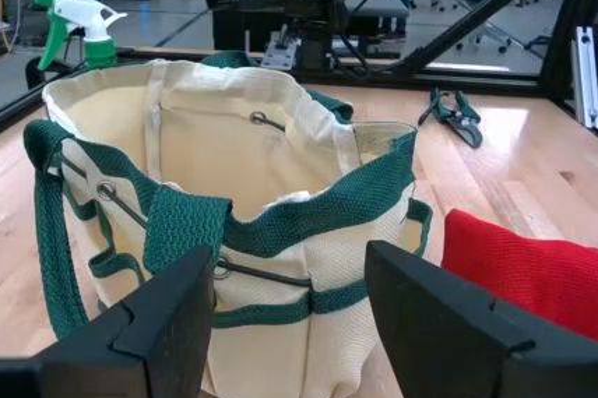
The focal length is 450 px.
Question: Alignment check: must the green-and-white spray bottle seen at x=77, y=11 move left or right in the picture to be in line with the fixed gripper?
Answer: right

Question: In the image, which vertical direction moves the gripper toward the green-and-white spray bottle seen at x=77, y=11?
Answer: up

